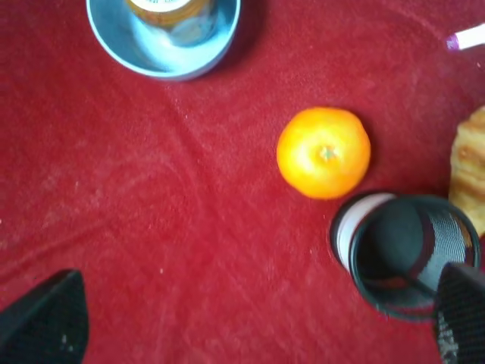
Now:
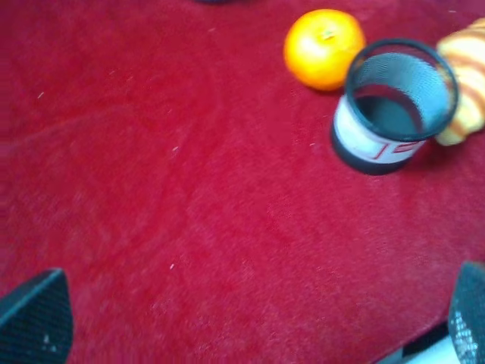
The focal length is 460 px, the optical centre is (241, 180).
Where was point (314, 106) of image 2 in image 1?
[311, 205]
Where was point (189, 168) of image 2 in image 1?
[180, 289]
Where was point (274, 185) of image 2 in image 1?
[272, 300]
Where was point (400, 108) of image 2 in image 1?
[407, 205]
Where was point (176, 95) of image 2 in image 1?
[155, 203]
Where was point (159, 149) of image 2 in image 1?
[145, 270]
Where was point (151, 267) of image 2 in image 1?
out of view
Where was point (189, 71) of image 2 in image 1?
[166, 173]
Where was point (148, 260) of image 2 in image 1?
out of view
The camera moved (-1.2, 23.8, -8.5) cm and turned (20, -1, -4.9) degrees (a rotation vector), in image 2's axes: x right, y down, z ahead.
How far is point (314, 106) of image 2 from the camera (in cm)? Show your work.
In image 1: (311, 205)
Lens distortion: small
Corrected for the turn = (311, 205) rotated by (-20, 1, 4.9) degrees = (316, 384)
Shift in y = 384 - 106 = 278 px
Pixels from centre = 384 - 180 = 204 px
Depth = (focal length × move down - pixels from centre × move ahead) / shift = (460 × 23.8 - 204 × (-8.5)) / 278 = (10948 - (-1734)) / 278 = 12682 / 278 = 45.6 cm
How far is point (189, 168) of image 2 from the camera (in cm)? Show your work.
In image 1: (180, 289)
Lens distortion: small
Corrected for the turn = (180, 289) rotated by (-20, 1, 4.9) degrees = (161, 475)
Shift in y = 475 - 168 = 307 px
Pixels from centre = 475 - 180 = 295 px
Depth = (focal length × move down - pixels from centre × move ahead) / shift = (460 × 23.8 - 295 × (-8.5)) / 307 = (10948 - (-2507.5)) / 307 = 13455.5 / 307 = 43.8 cm
